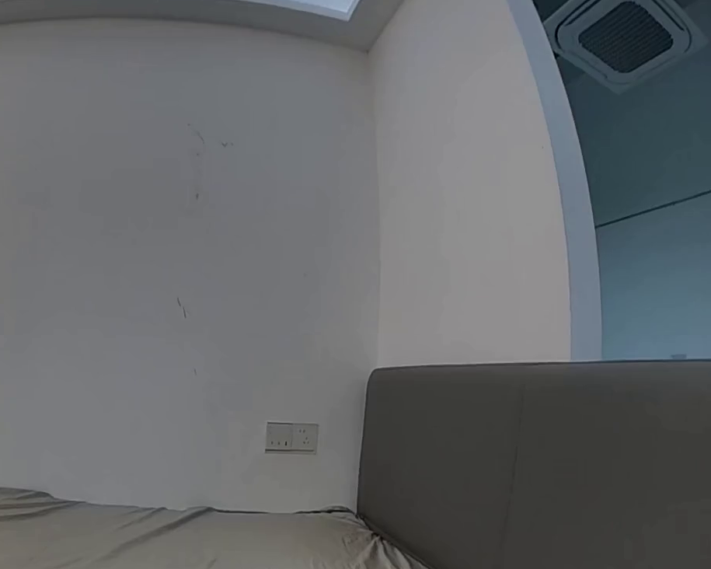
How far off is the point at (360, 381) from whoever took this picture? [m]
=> 1.50m
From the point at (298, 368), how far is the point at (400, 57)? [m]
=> 1.21m
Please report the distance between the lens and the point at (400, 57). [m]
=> 1.59m
